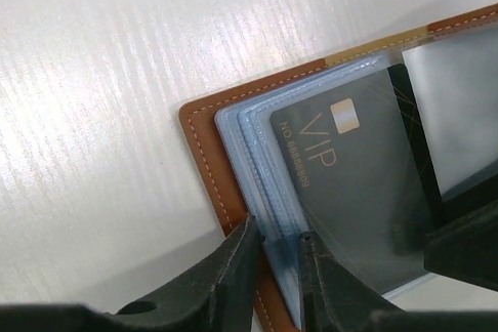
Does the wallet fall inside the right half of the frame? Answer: yes
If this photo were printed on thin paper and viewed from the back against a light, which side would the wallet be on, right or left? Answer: left
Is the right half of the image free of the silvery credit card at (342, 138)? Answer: no
